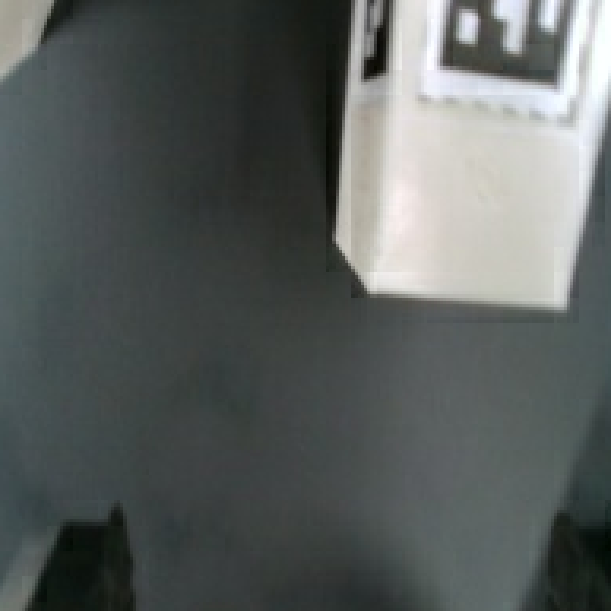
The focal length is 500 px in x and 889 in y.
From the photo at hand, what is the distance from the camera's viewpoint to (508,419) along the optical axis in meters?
0.136

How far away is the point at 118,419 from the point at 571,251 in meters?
0.103

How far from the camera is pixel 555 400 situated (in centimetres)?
13.6

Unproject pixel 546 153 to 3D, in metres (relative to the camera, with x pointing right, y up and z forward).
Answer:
(0.039, 0.014, 0.080)

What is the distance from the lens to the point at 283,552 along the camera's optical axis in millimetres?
142

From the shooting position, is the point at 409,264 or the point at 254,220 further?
the point at 254,220

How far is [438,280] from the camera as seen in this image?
8.4cm

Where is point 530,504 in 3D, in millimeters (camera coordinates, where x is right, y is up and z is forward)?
(65, -32, 145)

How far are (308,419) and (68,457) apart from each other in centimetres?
6.1

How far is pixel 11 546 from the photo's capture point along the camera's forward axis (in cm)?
13.3

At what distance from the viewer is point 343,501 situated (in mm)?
139

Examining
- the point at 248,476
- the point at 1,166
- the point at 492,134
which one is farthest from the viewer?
the point at 248,476

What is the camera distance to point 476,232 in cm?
8.3

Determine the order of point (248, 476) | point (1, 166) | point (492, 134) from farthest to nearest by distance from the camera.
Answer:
point (248, 476) → point (1, 166) → point (492, 134)

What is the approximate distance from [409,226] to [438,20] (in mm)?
18

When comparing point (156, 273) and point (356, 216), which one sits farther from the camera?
point (156, 273)

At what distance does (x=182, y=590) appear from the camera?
5.59 inches

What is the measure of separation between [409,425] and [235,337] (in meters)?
0.049

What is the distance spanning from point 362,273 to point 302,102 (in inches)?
1.28

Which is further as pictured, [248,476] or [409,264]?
[248,476]

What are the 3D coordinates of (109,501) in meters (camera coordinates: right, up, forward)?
(-0.052, -0.029, 0.132)

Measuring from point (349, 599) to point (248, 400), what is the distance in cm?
4.9

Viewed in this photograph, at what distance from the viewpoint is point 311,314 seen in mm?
123
